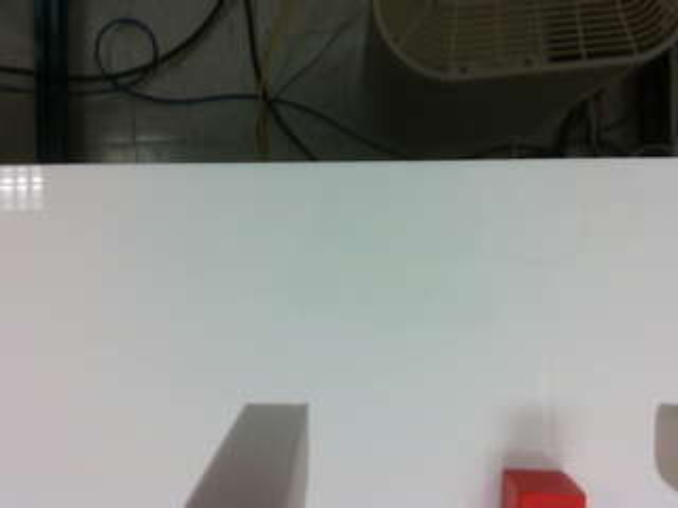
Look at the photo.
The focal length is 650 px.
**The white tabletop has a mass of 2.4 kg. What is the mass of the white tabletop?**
The white tabletop has a mass of 2.4 kg.

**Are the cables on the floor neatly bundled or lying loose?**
They are lying loose.

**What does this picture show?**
A mostly bare white tabletop with a red block near the bottom edge, parts of your gripper, and a floor beyond with loose cables and a pale plastic bin-like object.

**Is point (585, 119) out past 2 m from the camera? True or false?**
False

